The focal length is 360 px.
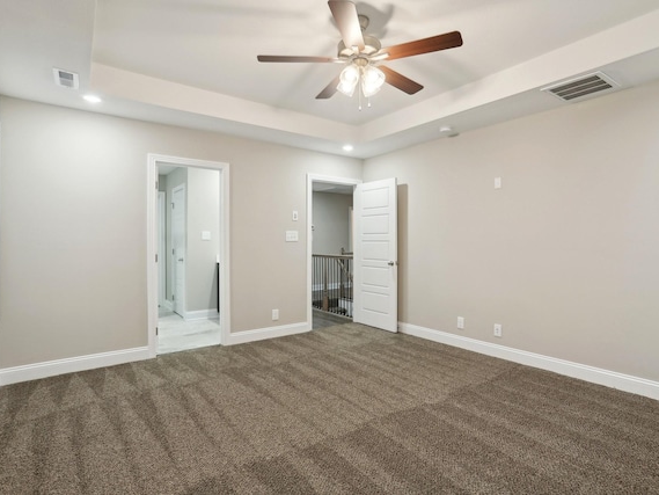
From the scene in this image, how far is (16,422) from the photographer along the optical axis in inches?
102

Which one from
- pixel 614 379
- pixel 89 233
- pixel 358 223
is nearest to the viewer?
pixel 614 379

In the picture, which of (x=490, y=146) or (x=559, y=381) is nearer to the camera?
(x=559, y=381)

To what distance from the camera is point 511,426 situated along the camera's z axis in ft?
7.85

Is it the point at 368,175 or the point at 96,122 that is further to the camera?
the point at 368,175

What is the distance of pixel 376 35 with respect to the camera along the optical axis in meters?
2.69

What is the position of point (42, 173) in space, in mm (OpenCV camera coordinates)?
(-2607, -675, 3427)

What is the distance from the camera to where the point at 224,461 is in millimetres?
2088

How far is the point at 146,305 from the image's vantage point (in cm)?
392

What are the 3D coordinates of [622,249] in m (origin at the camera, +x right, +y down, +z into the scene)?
(2.48, 0.02, 2.94)

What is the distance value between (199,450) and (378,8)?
2.99m

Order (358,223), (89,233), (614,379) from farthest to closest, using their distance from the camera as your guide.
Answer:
1. (358,223)
2. (89,233)
3. (614,379)

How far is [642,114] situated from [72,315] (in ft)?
17.5

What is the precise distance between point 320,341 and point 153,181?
2.63m

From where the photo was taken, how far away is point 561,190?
3327 millimetres

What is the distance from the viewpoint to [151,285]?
3.93 m

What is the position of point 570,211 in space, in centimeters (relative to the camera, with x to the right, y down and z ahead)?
(225, -33, 326)

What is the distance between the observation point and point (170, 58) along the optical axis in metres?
3.09

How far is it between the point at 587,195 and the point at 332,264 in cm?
497

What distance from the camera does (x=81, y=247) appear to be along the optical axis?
361 cm

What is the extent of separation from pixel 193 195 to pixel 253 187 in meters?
1.77

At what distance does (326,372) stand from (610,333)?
254 centimetres

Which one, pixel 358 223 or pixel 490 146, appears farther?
pixel 358 223
